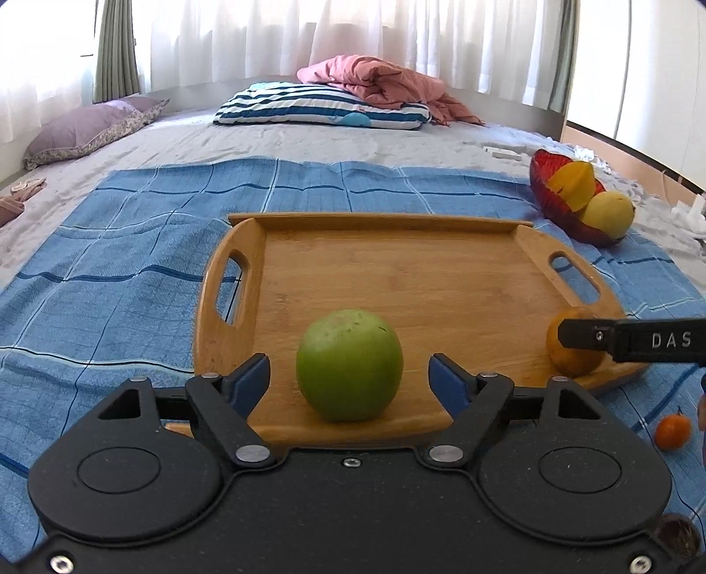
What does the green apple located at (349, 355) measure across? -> 0.053m
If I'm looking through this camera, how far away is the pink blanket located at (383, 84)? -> 0.921m
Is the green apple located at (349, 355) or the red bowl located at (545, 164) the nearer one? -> the green apple
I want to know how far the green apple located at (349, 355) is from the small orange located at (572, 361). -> 0.166m
